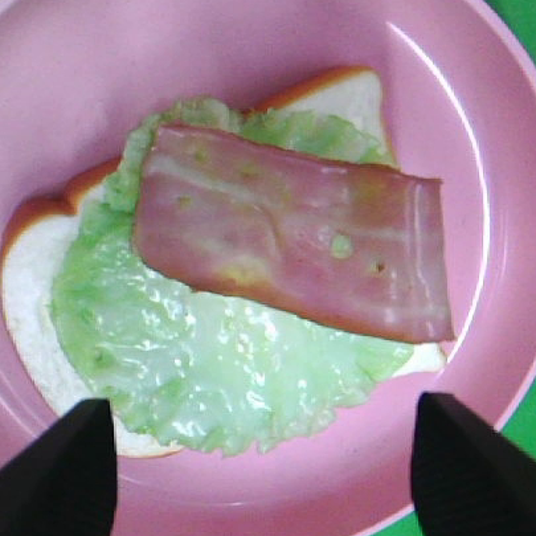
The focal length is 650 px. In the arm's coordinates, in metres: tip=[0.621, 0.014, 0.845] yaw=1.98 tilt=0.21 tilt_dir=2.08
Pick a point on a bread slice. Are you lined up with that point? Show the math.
Bread slice: pixel (41, 301)
Going straight down, the gripper lands at: (208, 304)
Offset right in the picture ≈ -0.046 m
Offset up in the picture ≈ -0.006 m
Picture right, in the arm's axes = (cos(yaw), sin(yaw)) = (cos(1.98), sin(1.98)) = (-0.398, 0.917)
Picture up, in the arm's axes = (-sin(yaw), cos(yaw)) = (-0.917, -0.398)
Move = offset right × picture right + offset up × picture up = -0.046 × (-0.398, 0.917) + (-0.006) × (-0.917, -0.398) = (0.024, -0.040) m
Goal = tip + move = (0.621, 0.014) + (0.024, -0.040) = (0.645, -0.026) m
Length of the move = √(0.024² + (-0.040)²) = 0.047 m
Lined up (within 0.02 m)? 0.047 ≥ 0.02, so no
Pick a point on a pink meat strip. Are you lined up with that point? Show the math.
Pink meat strip: pixel (291, 234)
Going straight down, the gripper lands at: (208, 304)
Offset right in the picture ≈ 0.022 m
Offset up in the picture ≈ 0.021 m
Picture right, in the arm's axes = (cos(yaw), sin(yaw)) = (cos(1.98), sin(1.98)) = (-0.398, 0.917)
Picture up, in the arm's axes = (-sin(yaw), cos(yaw)) = (-0.917, -0.398)
Move = offset right × picture right + offset up × picture up = 0.022 × (-0.398, 0.917) + 0.021 × (-0.917, -0.398) = (-0.028, 0.012) m
Goal = tip + move = (0.621, 0.014) + (-0.028, 0.012) = (0.593, 0.026) m
Length of the move = √((-0.028)² + 0.012²) = 0.030 m
Lined up (within 0.02 m)? 0.030 ≥ 0.02, so no
